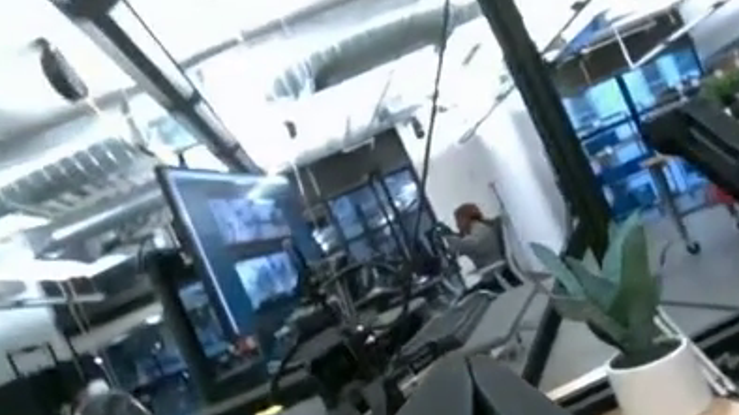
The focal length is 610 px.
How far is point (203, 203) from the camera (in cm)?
148.2
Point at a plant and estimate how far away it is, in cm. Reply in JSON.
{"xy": [612, 299], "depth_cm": 67.4}
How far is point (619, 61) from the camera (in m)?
5.109
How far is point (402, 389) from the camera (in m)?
0.577
